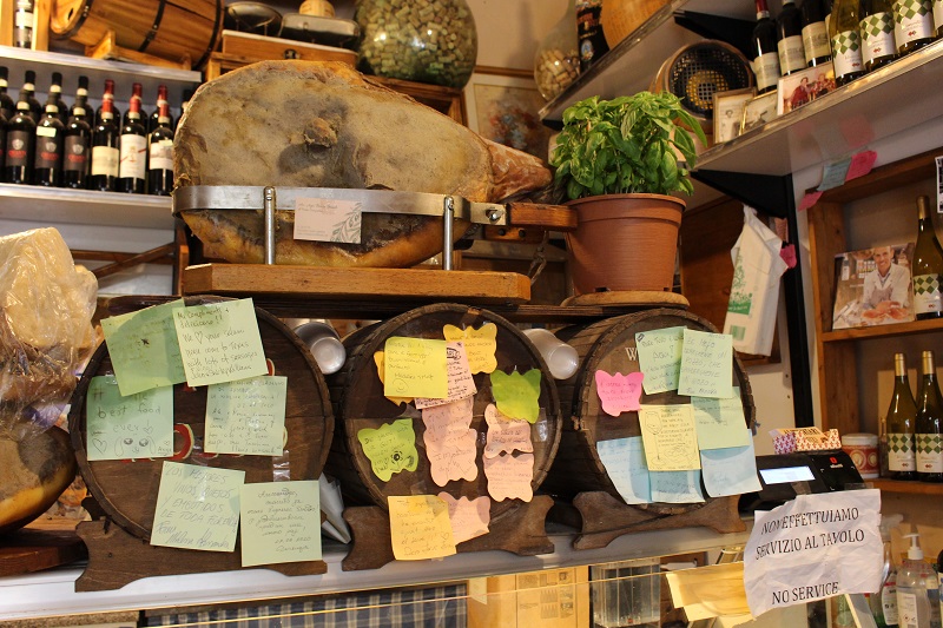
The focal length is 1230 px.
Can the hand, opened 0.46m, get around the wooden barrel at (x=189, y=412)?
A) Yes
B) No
A) Yes
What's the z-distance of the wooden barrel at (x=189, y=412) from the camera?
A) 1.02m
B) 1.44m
B) 1.44m
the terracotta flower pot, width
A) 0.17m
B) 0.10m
A) 0.17m
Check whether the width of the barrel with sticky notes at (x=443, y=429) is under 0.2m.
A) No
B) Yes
A) No
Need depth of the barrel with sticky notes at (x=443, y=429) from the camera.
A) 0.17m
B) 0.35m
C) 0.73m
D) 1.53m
D) 1.53m
